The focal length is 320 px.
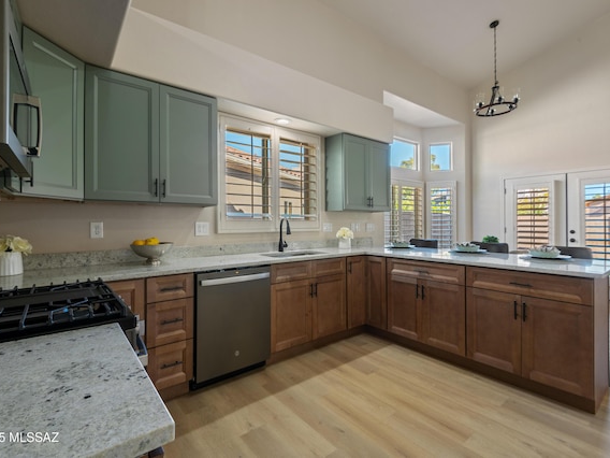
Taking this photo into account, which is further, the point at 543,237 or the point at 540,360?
the point at 543,237

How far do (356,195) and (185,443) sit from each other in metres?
2.93

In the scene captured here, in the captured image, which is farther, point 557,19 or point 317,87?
point 557,19

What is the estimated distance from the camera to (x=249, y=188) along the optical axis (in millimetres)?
3262

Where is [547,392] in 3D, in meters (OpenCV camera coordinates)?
(1.70, 1.15, 2.21)

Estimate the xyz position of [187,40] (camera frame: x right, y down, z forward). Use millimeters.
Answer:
(-923, -1482, 2528)

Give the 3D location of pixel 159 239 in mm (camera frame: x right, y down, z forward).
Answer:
(-1226, 86, 2717)

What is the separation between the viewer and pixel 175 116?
247cm

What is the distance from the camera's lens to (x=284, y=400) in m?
2.23

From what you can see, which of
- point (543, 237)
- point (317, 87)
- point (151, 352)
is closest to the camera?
point (151, 352)

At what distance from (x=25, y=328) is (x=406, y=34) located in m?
5.08

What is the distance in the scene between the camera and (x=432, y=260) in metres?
2.82

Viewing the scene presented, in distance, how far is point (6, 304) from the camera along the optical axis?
123 centimetres

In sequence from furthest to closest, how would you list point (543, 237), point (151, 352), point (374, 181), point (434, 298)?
point (543, 237)
point (374, 181)
point (434, 298)
point (151, 352)

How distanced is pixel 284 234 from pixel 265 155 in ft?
2.89

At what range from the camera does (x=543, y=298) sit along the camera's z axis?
2.17 m

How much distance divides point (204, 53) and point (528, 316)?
3185 millimetres

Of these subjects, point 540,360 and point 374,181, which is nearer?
point 540,360

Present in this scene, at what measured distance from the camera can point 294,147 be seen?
3669mm

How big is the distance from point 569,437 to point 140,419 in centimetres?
236

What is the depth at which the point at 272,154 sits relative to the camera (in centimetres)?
344

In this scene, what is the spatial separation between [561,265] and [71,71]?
3.55 m

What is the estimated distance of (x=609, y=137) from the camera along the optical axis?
4.67 m
